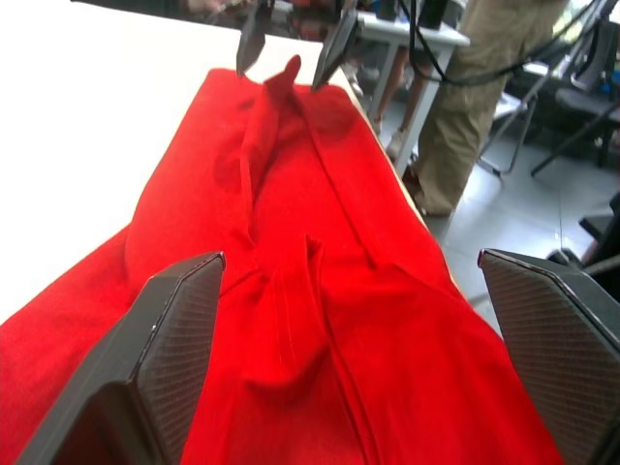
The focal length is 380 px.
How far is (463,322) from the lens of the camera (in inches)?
7.15

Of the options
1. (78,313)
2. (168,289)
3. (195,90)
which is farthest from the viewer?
(195,90)

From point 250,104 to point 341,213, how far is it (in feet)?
0.545

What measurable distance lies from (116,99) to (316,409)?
0.354 meters

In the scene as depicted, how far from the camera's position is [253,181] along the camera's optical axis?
257 mm

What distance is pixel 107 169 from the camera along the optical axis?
0.894ft

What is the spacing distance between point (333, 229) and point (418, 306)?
0.253ft

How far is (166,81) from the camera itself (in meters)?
0.421

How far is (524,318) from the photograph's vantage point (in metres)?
0.082

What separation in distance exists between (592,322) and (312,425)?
0.107m

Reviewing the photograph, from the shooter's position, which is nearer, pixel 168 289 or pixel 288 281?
pixel 168 289

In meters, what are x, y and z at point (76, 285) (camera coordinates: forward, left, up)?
(0.174, 0.107, -0.024)

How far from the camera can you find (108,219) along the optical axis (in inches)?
9.08

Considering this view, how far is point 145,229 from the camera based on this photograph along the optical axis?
21.0cm

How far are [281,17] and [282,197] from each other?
0.605 feet

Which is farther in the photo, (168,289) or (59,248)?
(59,248)

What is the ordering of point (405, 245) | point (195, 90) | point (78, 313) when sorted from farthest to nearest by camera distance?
point (195, 90)
point (405, 245)
point (78, 313)

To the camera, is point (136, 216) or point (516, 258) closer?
point (516, 258)

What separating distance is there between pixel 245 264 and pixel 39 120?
0.247m

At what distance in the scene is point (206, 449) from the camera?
0.431ft

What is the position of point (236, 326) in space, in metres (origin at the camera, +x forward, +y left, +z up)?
(0.167, 0.032, -0.041)

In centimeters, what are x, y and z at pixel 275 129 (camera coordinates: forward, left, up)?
(31.2, 2.8, 8.5)

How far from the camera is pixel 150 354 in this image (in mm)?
60
